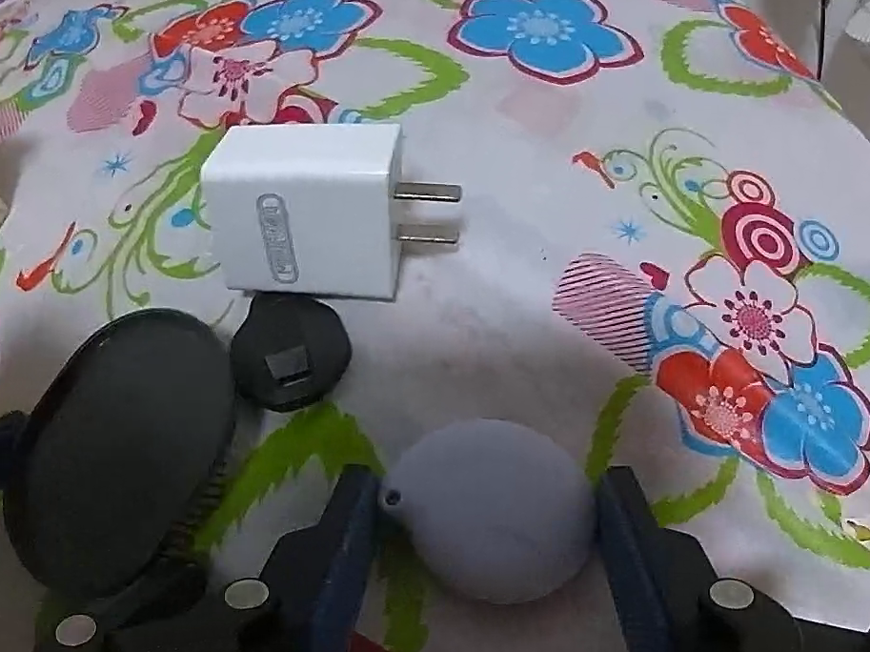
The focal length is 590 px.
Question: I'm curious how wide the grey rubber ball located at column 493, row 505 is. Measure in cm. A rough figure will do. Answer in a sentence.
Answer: From the image, the width of the grey rubber ball located at column 493, row 505 is estimated at 4 centimetres.

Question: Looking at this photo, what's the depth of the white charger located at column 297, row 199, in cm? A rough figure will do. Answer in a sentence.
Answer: The white charger located at column 297, row 199 has a depth from the camera of 12 centimetres.

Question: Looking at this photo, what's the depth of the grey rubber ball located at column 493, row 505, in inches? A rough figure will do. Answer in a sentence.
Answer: Seen from the camera, the grey rubber ball located at column 493, row 505 lies at a depth of 4 inches.

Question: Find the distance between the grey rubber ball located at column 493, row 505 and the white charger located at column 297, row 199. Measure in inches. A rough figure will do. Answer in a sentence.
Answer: The direct distance between the grey rubber ball located at column 493, row 505 and the white charger located at column 297, row 199 works out to 3 inches.

